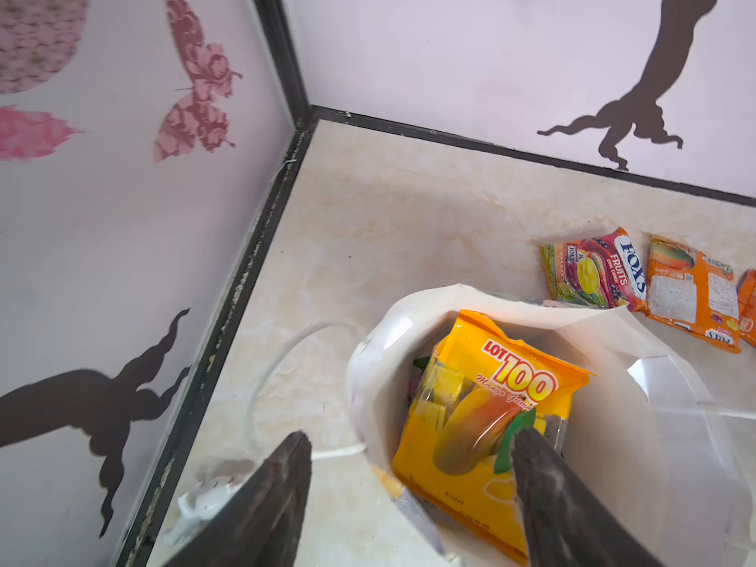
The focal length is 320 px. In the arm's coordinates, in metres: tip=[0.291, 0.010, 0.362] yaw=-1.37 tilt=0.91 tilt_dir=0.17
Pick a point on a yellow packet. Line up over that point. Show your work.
Yellow packet: pixel (481, 417)
Going straight down, the gripper lands at: (399, 438)
Offset right in the image: about 0.068 m
Offset up in the image: about 0.015 m
Image right, in the arm's axes = (cos(yaw), sin(yaw)) = (cos(-1.37), sin(-1.37)) = (0.199, -0.980)
Image up, in the arm's axes = (-sin(yaw), cos(yaw)) = (0.980, 0.199)
Move = offset right * image right + offset up * image up = 0.068 * (0.199, -0.980) + 0.015 * (0.980, 0.199) = (0.028, -0.064) m
New position = tip + move = (0.291, 0.010) + (0.028, -0.064) = (0.319, -0.054) m
Length of the move = sqrt(0.028^2 + (-0.064)^2) = 0.070 m
Lined up before the move (within 0.02 m)? 0.070 >= 0.02, so no
